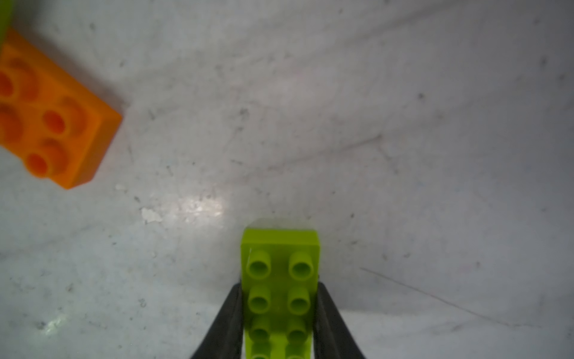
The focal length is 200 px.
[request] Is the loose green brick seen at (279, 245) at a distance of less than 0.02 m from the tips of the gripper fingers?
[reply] No.
